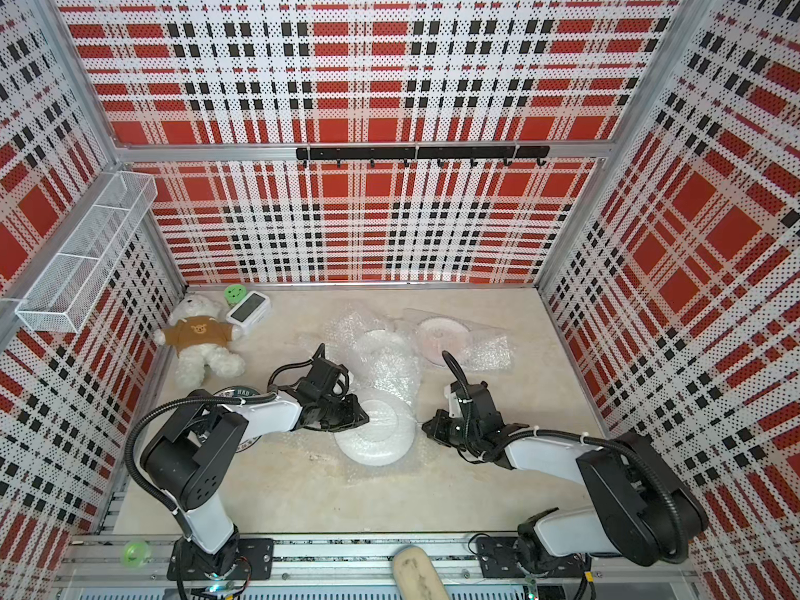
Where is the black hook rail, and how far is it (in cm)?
(371, 156), 90.1 cm
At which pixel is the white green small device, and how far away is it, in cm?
(244, 315), 110.0 cm
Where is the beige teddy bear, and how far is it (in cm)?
(203, 339), 102.4 cm
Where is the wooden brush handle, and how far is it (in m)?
(426, 597), 0.672 m
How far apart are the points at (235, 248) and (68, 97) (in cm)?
51.4
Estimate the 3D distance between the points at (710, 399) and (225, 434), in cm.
85.0
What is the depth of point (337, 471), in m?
0.86
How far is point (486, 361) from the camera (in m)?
1.00
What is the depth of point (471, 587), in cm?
72.5
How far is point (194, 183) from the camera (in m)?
0.99
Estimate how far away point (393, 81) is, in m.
0.81
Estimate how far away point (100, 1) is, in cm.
71.3
